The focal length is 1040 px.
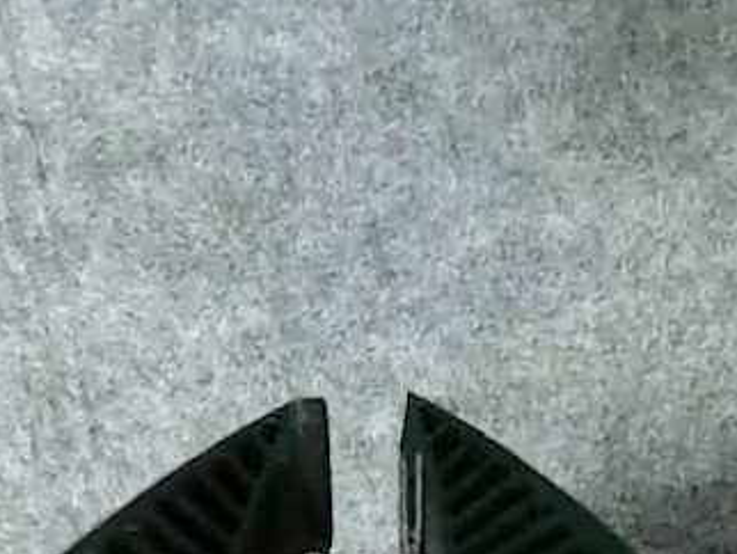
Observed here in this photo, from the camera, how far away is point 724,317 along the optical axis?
7.95 inches

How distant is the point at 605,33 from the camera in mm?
188

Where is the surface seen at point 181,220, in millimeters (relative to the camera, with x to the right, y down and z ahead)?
(-37, -11, 203)

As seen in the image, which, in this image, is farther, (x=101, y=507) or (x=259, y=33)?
(x=101, y=507)

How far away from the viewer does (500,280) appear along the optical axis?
0.202 meters

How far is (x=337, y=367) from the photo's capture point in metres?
0.209

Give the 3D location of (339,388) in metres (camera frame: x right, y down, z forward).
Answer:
(-0.006, 0.022, 0.210)

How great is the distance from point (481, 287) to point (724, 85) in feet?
0.190

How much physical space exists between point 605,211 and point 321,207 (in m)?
0.054

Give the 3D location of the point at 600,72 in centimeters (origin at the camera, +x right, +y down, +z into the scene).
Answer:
(4.3, -3.8, 19.0)

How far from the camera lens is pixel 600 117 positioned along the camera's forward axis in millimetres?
193

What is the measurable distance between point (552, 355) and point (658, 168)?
0.137ft

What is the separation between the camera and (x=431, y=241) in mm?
201

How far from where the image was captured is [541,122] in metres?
0.194

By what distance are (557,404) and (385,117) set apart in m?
0.067

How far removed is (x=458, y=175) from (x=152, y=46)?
6.2 cm

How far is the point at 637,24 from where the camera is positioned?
187 mm

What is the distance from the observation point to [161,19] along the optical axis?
192 mm
